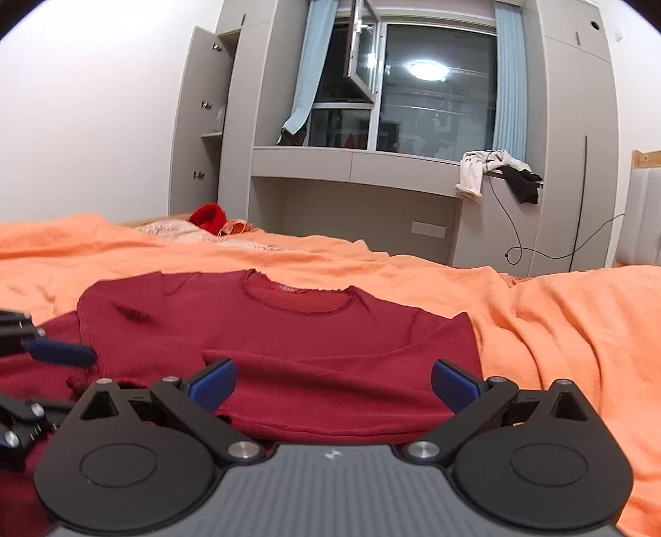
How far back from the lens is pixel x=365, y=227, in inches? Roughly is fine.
91 inches
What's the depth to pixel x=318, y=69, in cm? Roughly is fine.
196 centimetres
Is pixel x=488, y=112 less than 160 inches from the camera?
Yes
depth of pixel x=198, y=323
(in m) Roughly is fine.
0.34 metres
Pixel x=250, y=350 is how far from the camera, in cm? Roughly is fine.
30 centimetres
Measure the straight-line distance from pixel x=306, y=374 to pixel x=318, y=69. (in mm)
2486 millimetres
